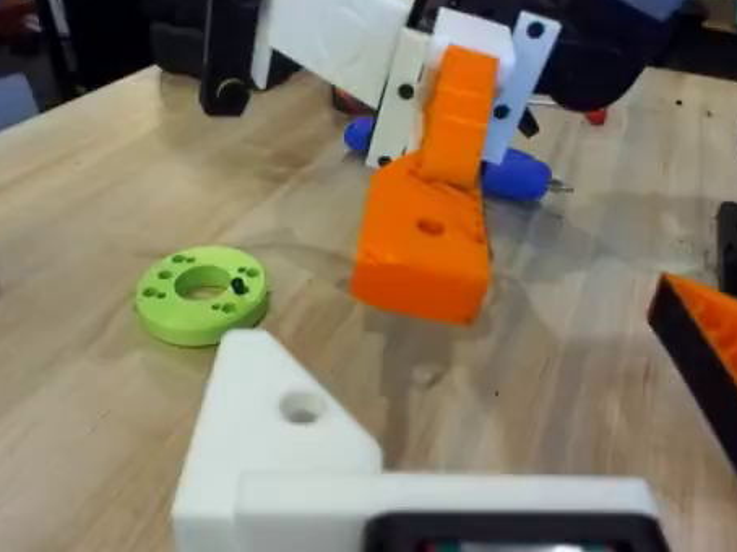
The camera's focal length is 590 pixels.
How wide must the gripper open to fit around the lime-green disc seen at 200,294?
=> 3.5 in wide.
